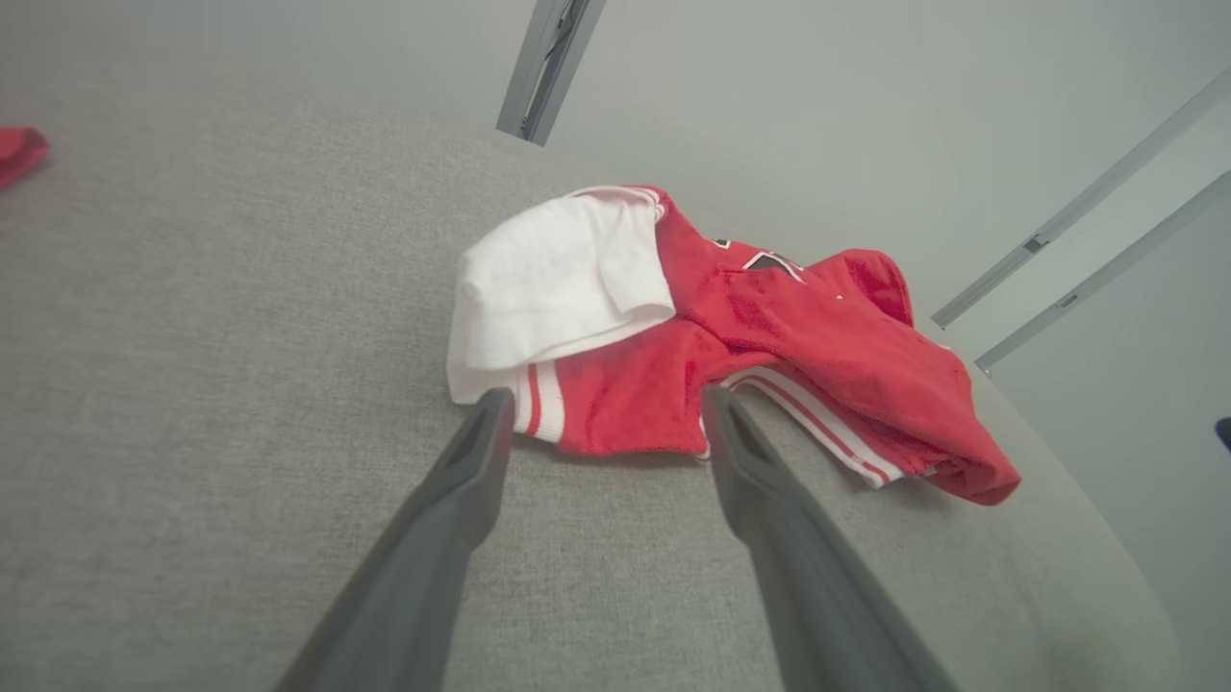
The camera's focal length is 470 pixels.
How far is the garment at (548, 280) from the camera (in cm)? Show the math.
Actual span ~ 5.4 cm
Endpoints: (520, 214), (579, 351)
Span in the image = sqrt((579 - 520)**2 + (351 - 214)**2) = 149 px
Depth = focal length * actual span / span in the image = 470 * 5.4 / 149 = 17.0 cm
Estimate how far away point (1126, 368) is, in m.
0.833
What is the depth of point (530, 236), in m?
0.169
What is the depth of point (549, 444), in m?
0.175
